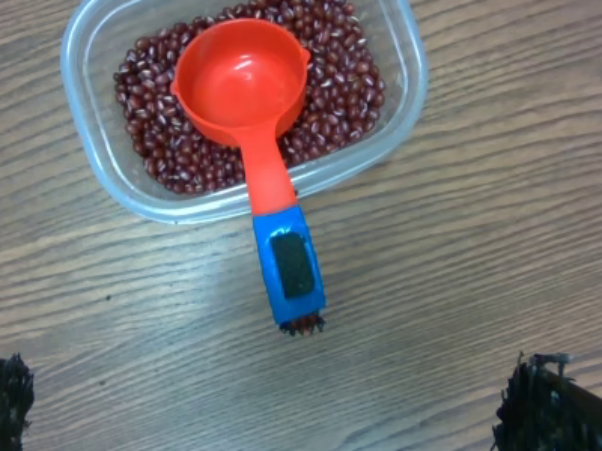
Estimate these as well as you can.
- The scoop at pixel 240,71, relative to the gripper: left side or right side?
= left
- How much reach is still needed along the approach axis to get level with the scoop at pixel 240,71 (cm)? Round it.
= 19
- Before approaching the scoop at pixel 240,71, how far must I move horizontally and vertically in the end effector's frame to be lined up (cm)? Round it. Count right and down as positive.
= [-2, -3]
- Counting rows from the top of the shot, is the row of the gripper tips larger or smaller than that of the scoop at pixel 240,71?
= larger
